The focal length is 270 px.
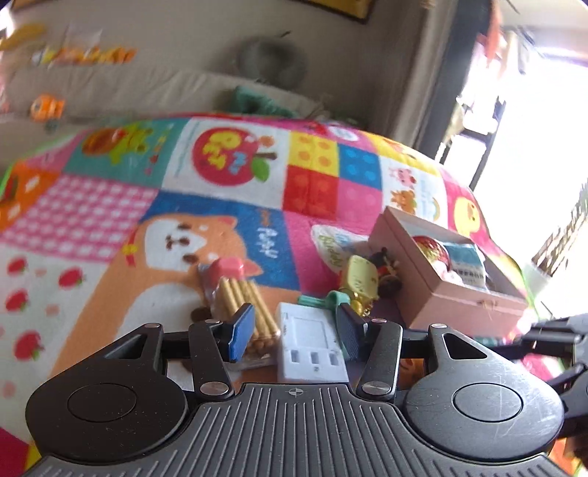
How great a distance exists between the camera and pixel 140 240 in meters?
0.273

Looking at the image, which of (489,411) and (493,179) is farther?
(493,179)

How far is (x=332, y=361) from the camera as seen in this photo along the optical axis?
0.611 ft

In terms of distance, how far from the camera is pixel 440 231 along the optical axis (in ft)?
1.411

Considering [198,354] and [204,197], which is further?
[204,197]

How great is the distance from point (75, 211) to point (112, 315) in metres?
0.217

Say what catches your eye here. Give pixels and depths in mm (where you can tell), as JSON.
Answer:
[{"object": "white power adapter", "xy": [311, 339], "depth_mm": 200}, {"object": "teal toy", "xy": [332, 299]}]

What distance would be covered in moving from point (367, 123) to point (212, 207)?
3.249 feet

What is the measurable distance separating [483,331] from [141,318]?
1.263 feet

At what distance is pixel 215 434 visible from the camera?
0.045 meters

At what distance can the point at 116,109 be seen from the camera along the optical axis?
905 millimetres

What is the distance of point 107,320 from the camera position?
17.2 cm

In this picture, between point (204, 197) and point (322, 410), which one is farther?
point (204, 197)

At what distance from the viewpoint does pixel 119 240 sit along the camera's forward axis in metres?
0.263

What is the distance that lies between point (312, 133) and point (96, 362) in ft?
1.793

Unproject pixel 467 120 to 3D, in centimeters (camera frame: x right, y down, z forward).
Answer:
(204.0, -144.2, 253.9)

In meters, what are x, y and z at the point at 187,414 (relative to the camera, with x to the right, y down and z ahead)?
(-0.025, 0.039, 0.051)

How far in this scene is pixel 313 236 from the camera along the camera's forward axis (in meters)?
0.393
